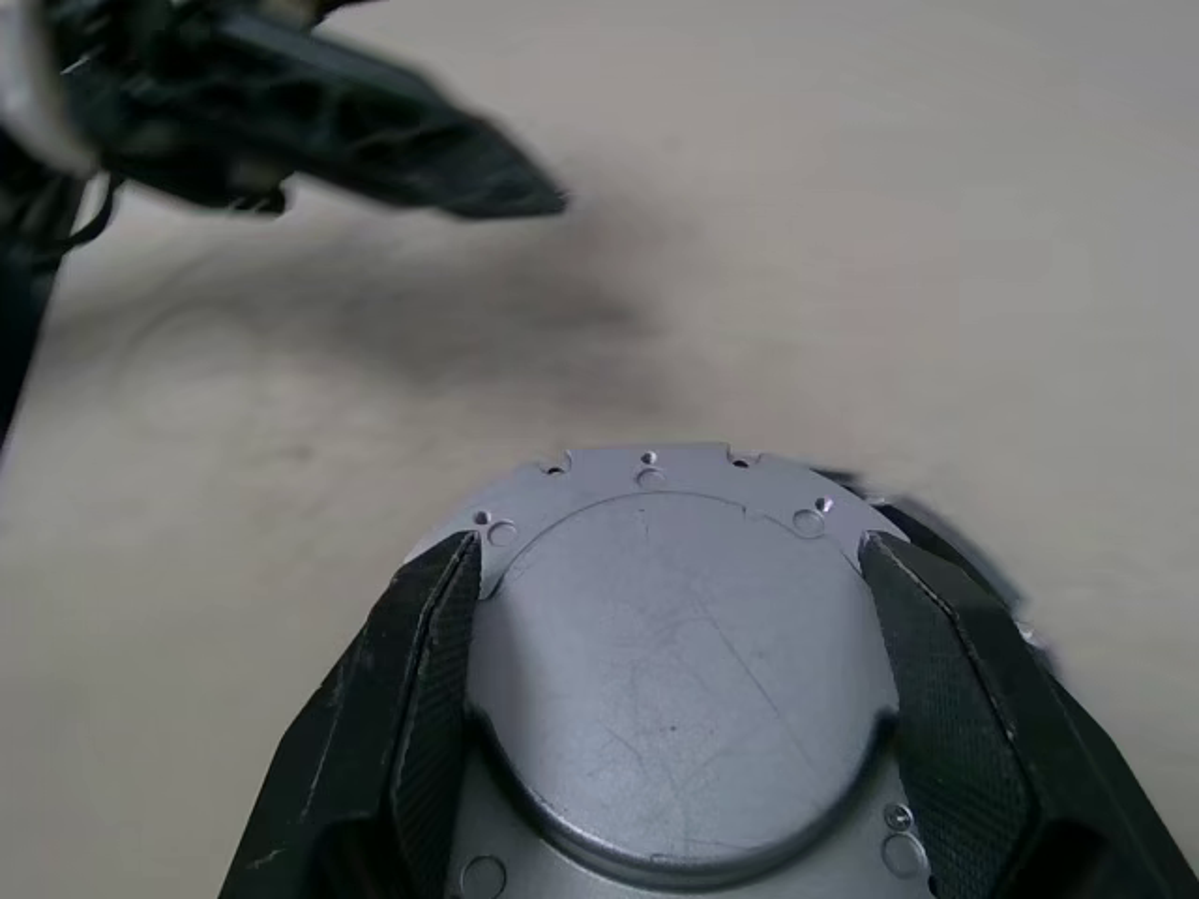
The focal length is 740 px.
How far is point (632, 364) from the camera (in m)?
0.189
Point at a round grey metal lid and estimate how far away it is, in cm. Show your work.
Location: (680, 675)
Opposite edges: (473, 654), (885, 654)
Size in pixels = 885 - 473 = 412 px
Physical size ≈ 5.1 cm
Depth = focal length · physical size / size in pixels = 740 · 5.1 / 412 = 9.2 cm
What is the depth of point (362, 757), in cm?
6.4
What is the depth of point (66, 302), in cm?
25.1
